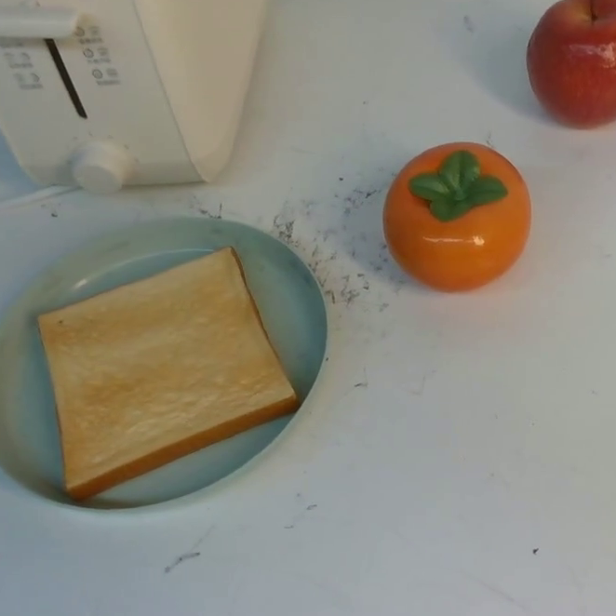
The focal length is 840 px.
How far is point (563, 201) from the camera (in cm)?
52.1
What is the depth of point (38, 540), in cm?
41.0
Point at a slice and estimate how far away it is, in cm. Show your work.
Location: (168, 377)
Edge pixels: (56, 410), (261, 323)
Span in the image = sqrt((261 - 56)^2 + (410 - 323)^2) = 223 px
Physical span: about 10.8 cm
Distance = focal length * physical span / span in the image = 840 * 10.8 / 223 = 40.7 cm
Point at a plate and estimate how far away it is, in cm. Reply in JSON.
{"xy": [140, 251], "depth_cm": 51.0}
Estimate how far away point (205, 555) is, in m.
0.399
